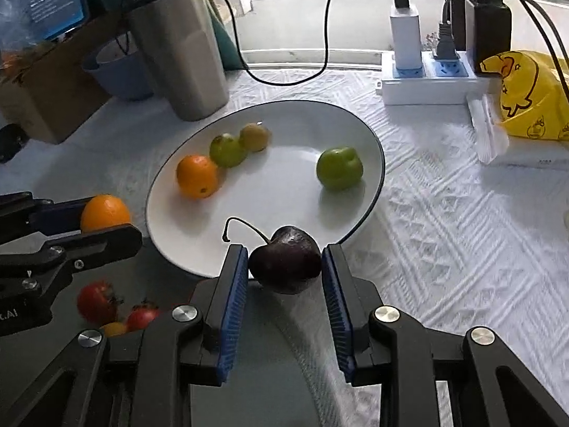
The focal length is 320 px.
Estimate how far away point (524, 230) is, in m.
0.16
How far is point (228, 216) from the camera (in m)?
0.23
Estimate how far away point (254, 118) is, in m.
0.29
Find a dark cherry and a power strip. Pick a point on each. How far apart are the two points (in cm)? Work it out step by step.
Dark cherry: pixel (286, 258), depth ~ 11.5 cm
Power strip: pixel (429, 81), depth ~ 26.5 cm
Difference across the image ~ 17.4 cm
Depth difference = 26.5 - 11.5 = 15.0 cm
Total distance = sqrt(difference across the image**2 + depth difference**2) = sqrt(17.4**2 + 15.0**2) = 23.0 cm
